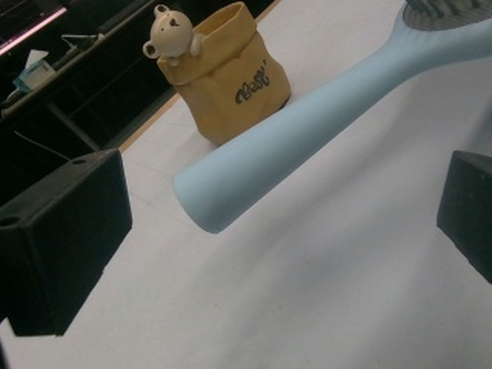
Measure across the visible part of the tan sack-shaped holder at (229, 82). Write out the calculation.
True size ≈ 7.0 cm
Edge pixels: (185, 99), (266, 49)
Apparent size = √((266 - 185)² + (99 - 49)²) = 95 px
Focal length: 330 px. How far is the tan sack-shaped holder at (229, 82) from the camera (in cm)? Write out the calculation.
Distance = focal length · true size / apparent size = 330 · 7.0 / 95 = 24.3 cm
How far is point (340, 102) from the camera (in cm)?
12.1
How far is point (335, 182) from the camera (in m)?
0.180
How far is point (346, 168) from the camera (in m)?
0.184
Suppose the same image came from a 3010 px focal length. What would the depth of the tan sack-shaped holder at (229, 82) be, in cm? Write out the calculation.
Distance = focal length · true size / apparent size = 3010 · 7.0 / 95 = 221.8 cm
